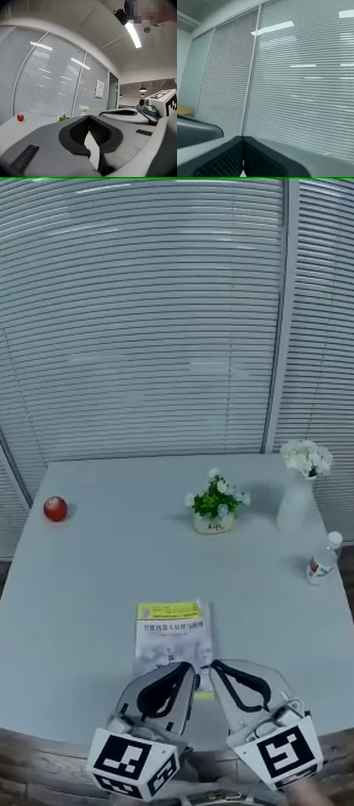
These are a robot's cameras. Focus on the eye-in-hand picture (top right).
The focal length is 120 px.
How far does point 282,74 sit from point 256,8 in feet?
3.620

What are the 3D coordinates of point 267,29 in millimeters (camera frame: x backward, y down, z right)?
(-1336, -708, 35)

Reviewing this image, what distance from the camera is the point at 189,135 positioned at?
0.283 ft

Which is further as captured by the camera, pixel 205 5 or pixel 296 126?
pixel 205 5

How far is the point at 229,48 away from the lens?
5.450ft

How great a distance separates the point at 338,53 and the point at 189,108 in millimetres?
2462

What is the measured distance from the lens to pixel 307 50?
105.2 cm

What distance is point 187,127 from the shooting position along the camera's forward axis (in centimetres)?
8.7

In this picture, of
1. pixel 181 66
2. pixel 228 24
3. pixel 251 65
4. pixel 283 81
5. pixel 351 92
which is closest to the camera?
pixel 351 92

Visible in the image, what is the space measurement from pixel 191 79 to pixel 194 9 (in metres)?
2.098

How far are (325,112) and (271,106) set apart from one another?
1.588ft

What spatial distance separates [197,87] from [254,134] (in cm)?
144.4

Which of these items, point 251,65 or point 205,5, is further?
point 205,5

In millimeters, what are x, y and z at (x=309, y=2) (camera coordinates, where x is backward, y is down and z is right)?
(-1087, -902, 509)

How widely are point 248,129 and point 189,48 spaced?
2.732 metres

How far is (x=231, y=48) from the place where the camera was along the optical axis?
64.13 inches

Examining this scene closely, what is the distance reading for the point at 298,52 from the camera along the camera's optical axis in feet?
3.586

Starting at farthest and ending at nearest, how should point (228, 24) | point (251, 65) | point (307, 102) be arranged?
point (228, 24) → point (251, 65) → point (307, 102)

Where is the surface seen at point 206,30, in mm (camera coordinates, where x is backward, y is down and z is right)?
(-2179, -1265, -1255)

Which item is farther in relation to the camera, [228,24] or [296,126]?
[228,24]

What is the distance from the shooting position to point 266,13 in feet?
4.539

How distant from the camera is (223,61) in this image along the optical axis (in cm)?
168.0

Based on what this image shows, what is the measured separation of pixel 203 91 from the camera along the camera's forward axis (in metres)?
1.832
